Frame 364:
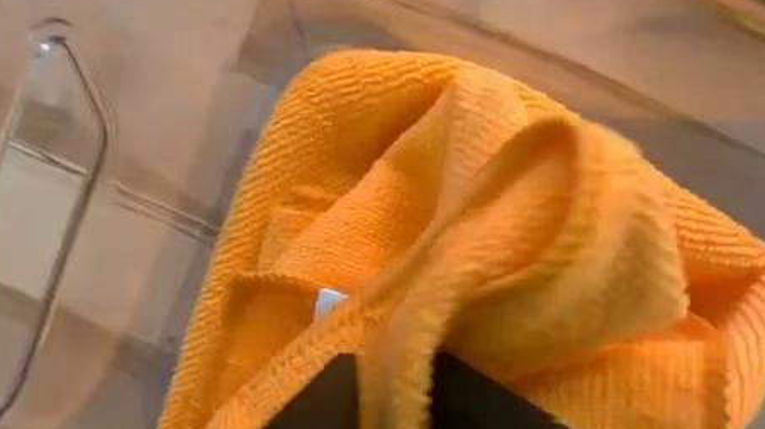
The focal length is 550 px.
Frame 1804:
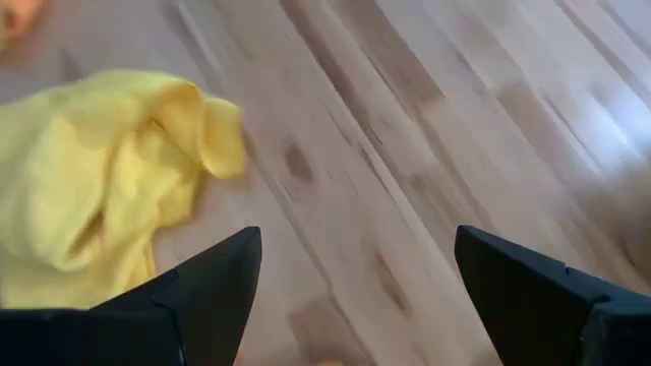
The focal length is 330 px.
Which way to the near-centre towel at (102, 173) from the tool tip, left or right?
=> left
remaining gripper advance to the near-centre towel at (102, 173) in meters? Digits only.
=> 0.121
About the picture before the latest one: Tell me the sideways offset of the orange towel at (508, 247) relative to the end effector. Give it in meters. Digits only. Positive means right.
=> +0.017
